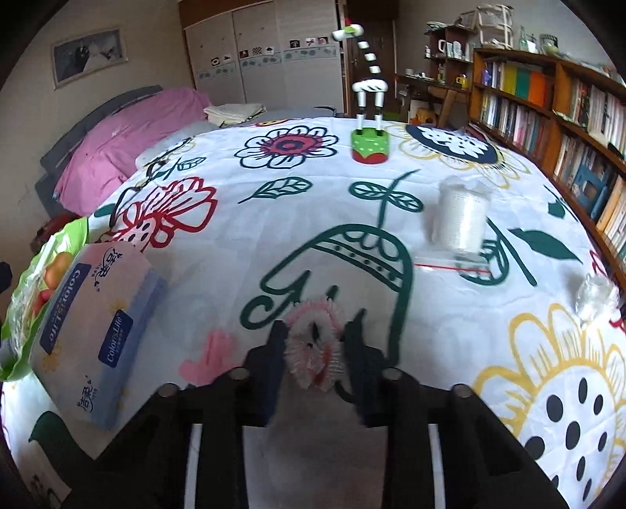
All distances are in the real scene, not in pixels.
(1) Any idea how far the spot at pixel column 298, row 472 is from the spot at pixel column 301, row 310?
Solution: 8.9 centimeters
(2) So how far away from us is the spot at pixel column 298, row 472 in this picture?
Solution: 8.2 centimeters
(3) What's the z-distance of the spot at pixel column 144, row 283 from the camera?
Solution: 13.7 centimeters
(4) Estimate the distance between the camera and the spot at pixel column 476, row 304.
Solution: 12.7 centimeters
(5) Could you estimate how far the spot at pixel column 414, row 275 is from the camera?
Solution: 14.7 centimeters
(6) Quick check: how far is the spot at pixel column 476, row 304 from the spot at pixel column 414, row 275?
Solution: 4.7 centimeters
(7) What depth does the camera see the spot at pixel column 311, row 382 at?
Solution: 11.0 centimeters
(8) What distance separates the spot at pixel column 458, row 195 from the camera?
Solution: 12.8 centimeters
